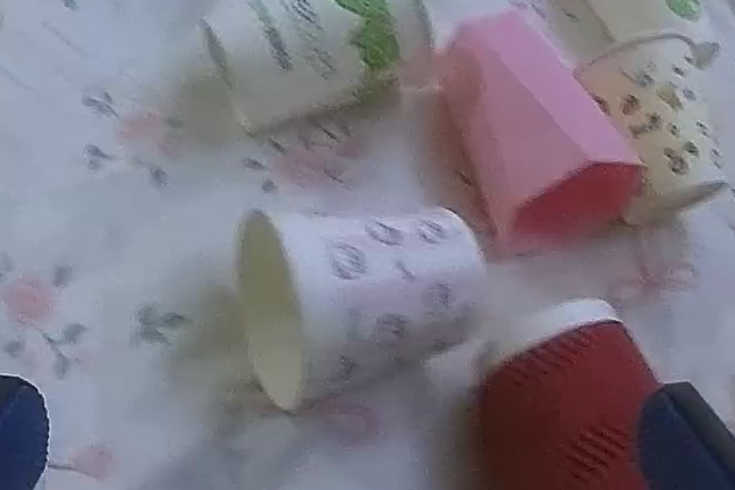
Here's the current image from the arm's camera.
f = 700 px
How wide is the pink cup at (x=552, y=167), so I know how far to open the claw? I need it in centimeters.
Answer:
5.7 cm
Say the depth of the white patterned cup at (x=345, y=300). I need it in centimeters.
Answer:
20.9 cm
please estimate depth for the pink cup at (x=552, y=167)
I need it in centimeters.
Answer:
25.6 cm
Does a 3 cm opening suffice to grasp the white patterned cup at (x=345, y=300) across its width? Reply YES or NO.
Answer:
NO
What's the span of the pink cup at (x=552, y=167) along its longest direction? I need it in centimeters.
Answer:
10.4 cm
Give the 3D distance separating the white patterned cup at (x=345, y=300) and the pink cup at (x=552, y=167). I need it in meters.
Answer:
0.100 m
